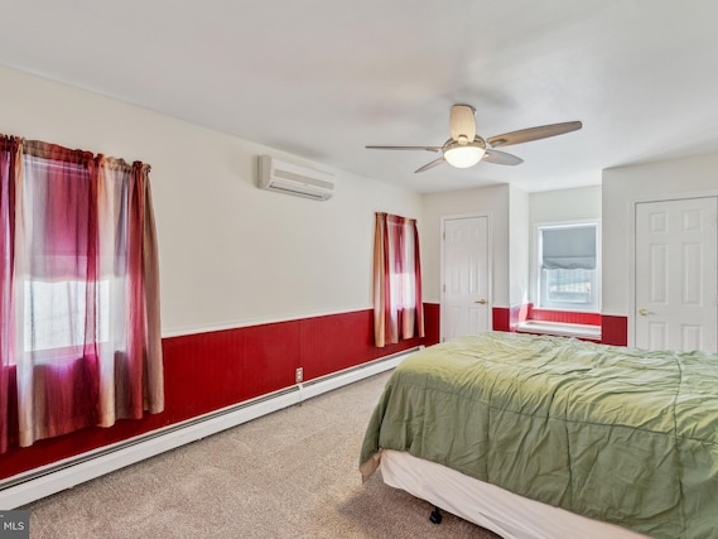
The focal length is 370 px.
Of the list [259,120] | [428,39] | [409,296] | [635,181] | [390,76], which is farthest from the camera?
[409,296]

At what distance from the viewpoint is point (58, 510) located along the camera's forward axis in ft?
6.70

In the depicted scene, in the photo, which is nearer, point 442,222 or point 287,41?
point 287,41

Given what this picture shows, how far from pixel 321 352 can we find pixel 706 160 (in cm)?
424

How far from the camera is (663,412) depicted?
1554mm

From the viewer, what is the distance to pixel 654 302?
3.95 meters

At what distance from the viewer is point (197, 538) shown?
73.6 inches

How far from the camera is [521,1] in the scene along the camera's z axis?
158 cm

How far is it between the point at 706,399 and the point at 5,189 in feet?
11.7

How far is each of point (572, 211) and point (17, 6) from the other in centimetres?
557

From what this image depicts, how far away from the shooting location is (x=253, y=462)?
259cm

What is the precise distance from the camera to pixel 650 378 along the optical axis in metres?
1.97

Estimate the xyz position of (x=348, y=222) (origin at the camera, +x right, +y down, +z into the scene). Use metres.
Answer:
(-0.13, -0.55, 4.37)

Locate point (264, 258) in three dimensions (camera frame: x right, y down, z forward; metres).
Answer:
(-0.89, -0.11, 3.44)

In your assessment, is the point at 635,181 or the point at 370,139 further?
the point at 635,181

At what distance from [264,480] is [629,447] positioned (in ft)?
6.57

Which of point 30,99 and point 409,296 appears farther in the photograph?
point 409,296

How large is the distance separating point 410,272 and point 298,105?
10.4 ft

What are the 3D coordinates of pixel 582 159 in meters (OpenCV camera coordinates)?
(2.24, -1.11, 3.82)

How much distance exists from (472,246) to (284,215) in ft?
9.11

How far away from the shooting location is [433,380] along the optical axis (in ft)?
6.91

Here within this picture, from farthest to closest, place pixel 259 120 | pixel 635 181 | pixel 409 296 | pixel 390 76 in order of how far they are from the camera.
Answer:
pixel 409 296 > pixel 635 181 > pixel 259 120 > pixel 390 76

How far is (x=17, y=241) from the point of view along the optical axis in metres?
2.01
